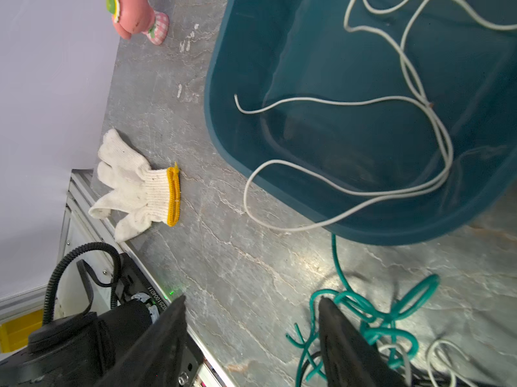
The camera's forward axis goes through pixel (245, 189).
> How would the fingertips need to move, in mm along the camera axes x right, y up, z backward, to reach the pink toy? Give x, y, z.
(-129, 227, -147)
